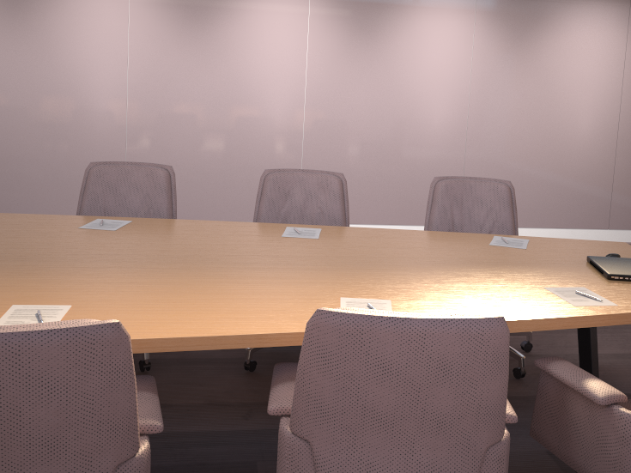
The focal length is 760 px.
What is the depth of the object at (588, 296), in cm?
272.8
